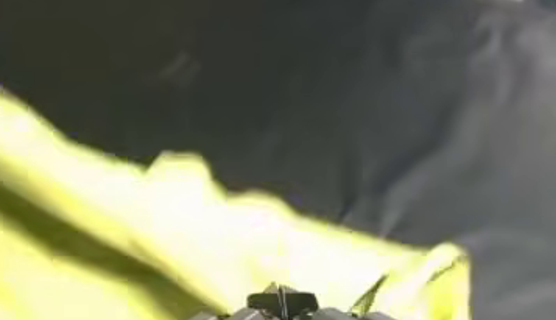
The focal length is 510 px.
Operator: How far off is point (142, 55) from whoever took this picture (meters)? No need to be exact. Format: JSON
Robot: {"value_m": 0.44}
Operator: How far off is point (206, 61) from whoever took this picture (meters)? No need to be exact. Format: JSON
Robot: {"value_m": 0.43}
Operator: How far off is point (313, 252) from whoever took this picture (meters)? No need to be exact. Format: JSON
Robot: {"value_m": 0.28}
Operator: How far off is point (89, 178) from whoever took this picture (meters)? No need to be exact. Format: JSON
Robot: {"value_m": 0.26}
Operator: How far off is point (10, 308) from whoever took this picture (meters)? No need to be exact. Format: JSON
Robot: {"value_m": 0.26}
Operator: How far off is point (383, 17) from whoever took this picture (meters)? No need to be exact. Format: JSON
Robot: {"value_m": 0.47}
